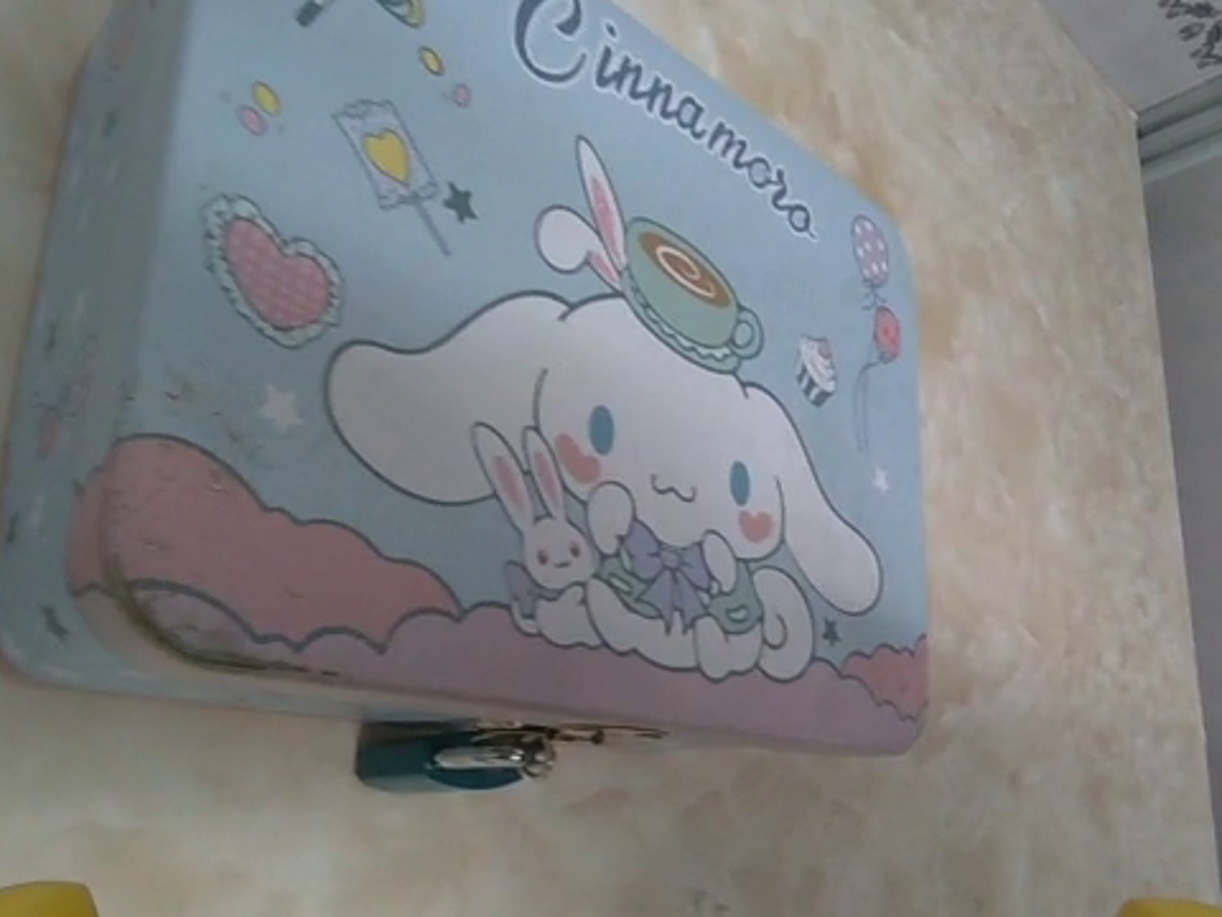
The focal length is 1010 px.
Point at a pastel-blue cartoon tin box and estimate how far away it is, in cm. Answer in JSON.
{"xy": [469, 383], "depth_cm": 14.4}
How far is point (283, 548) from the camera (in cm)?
12.1
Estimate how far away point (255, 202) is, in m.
0.125
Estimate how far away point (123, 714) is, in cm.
17.6
